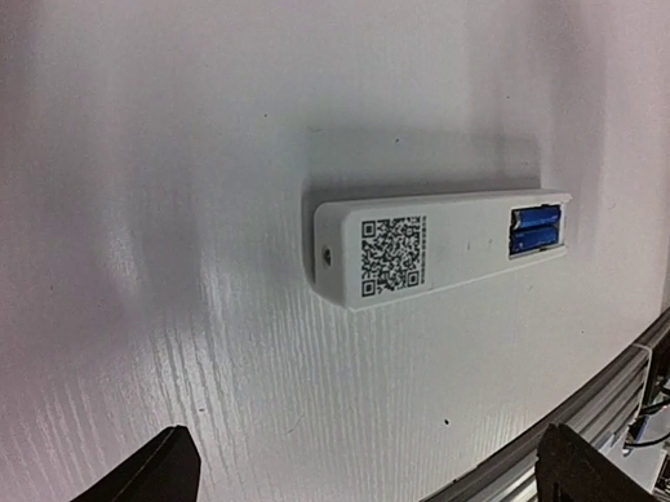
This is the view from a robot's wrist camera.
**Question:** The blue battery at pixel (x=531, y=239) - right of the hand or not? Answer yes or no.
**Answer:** Yes.

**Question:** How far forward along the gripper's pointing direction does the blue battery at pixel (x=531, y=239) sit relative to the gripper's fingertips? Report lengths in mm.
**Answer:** 120 mm.

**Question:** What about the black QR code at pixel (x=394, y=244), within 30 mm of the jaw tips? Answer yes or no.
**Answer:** No.

